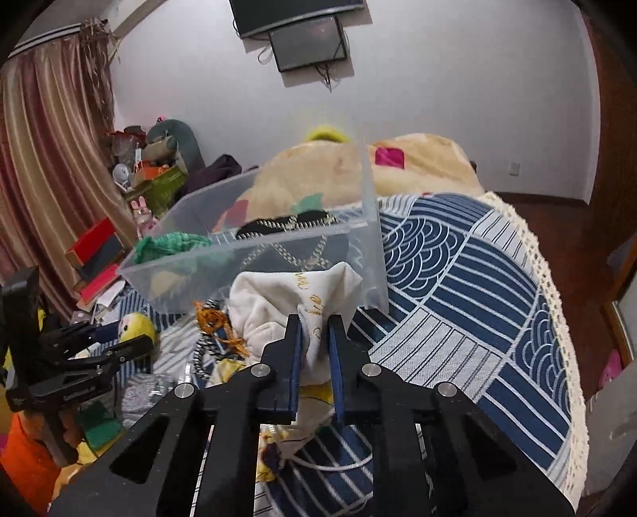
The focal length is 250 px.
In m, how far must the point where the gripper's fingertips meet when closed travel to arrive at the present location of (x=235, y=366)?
0.056

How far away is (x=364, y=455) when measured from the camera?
0.098m

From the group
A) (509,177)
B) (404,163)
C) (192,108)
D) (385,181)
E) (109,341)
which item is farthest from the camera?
(192,108)

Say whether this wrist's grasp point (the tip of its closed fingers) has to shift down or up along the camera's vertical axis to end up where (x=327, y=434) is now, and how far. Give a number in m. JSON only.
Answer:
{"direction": "down", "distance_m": 0.059}

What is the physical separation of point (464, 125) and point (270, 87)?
117.6cm

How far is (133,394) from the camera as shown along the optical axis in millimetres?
134

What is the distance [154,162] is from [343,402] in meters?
1.916

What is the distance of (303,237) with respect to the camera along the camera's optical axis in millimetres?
130

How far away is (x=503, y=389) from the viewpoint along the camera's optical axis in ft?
0.288

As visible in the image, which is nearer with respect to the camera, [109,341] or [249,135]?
[109,341]

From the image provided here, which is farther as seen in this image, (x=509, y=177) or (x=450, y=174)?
(x=509, y=177)

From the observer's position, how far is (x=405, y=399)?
2.53 inches

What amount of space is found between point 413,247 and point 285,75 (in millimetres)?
1443

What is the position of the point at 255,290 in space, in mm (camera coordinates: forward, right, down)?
(138, -32, 15)

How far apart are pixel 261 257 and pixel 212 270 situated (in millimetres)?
45

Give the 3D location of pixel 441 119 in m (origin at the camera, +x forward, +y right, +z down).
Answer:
(1.094, 0.751, -0.836)

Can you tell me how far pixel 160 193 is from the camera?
1301mm

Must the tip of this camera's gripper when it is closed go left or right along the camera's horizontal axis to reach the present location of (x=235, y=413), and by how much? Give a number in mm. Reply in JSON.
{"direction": "left", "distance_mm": 23}

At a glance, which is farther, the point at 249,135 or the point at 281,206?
the point at 249,135

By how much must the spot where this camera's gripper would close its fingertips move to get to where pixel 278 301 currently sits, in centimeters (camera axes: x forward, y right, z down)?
(0.2, -1.9, -1.6)

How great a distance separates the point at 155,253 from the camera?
201mm

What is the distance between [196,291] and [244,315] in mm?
80

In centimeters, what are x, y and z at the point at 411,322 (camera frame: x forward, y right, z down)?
(15.0, 6.6, 3.9)

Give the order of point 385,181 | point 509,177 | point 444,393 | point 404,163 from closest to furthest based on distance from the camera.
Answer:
point 444,393 < point 385,181 < point 404,163 < point 509,177

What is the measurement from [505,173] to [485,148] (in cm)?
23.9

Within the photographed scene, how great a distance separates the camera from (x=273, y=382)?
7.7 centimetres

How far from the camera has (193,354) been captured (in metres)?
0.185
